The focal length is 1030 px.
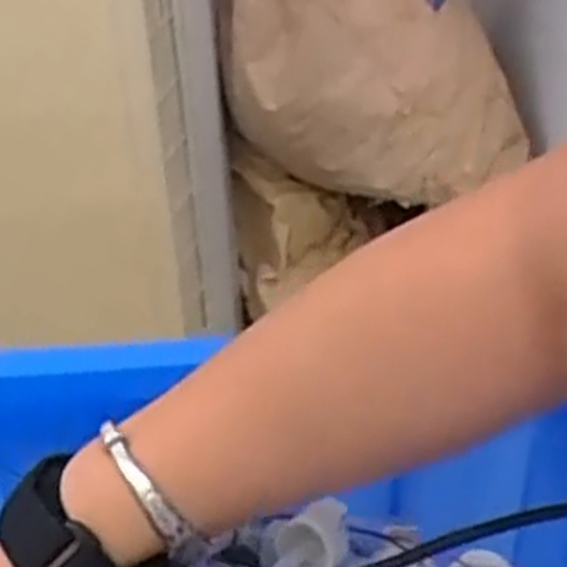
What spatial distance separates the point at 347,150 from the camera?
1.166m

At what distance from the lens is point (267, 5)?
3.577 feet

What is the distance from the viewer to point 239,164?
1.300m

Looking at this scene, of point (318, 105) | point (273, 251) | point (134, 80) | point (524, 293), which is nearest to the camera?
point (524, 293)

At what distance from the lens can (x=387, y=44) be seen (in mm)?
1122

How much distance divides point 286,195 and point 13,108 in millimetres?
369

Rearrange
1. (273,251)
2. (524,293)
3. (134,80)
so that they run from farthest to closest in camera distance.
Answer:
(273,251) > (134,80) > (524,293)

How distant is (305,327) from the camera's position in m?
0.327

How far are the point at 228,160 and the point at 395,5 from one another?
11.39 inches

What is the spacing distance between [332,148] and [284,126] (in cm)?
6.0

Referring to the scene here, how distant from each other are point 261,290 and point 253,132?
0.232 meters

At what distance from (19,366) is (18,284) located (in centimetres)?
89.9

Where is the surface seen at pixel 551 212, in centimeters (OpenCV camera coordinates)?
(8.0, -2.1, 30.8)

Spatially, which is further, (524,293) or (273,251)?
(273,251)

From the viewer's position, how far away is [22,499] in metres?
0.351

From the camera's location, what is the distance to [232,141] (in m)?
1.264

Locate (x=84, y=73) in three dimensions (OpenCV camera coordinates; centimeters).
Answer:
(-19.9, -21.1, 103.8)

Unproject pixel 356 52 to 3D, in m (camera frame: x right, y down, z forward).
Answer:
(0.079, -0.250, 1.116)

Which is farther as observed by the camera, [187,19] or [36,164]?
[36,164]

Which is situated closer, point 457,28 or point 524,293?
point 524,293

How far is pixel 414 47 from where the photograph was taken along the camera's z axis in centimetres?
113.4

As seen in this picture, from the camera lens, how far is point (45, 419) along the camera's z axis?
1.480ft

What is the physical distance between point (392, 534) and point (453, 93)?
31.26 inches
